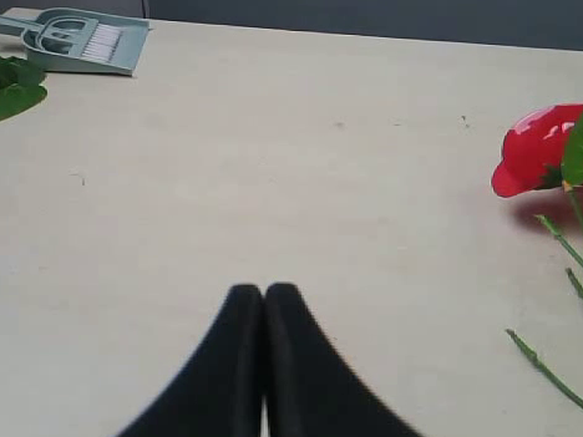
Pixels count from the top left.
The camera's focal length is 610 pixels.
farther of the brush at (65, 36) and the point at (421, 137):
brush at (65, 36)
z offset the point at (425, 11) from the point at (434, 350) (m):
0.54
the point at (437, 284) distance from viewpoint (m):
0.37
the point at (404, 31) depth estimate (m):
0.89
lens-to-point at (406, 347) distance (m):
0.33
